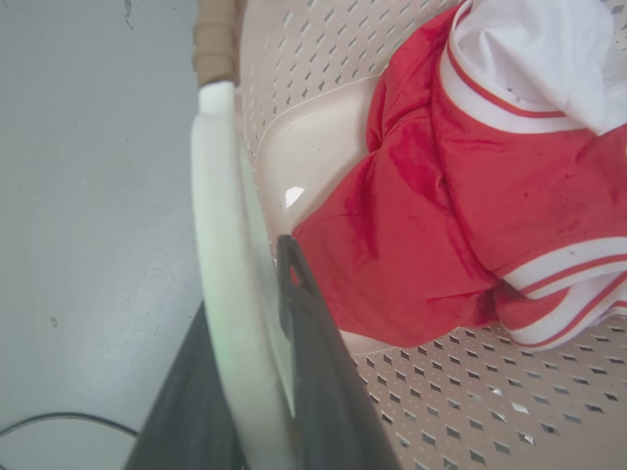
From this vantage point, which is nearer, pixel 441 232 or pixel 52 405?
pixel 441 232

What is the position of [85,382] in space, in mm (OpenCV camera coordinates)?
(-298, 195, 386)

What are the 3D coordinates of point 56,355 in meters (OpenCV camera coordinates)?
(-0.335, 0.160, 0.378)

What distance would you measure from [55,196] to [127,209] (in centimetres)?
9.5

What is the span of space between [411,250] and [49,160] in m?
0.441

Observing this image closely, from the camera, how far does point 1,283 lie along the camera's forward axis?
1.189 feet

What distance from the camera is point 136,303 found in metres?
0.387

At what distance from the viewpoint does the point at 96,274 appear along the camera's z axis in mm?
384

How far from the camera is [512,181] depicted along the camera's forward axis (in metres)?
0.230

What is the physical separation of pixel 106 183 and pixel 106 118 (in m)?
0.085

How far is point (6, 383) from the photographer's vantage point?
14.41 inches

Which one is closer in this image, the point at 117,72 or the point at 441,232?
the point at 441,232

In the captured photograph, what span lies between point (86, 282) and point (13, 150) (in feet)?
0.649

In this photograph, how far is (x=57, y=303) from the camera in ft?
1.232

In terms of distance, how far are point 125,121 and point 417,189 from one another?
360 mm

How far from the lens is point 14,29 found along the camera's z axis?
0.345m

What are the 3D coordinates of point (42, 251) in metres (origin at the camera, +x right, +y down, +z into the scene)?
(-0.348, 0.022, 0.368)

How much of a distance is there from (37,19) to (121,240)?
0.309 m

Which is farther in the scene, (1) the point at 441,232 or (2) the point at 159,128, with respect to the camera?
(2) the point at 159,128

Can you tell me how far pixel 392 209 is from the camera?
0.240m

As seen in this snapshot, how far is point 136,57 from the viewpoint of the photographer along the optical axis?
37.9 centimetres
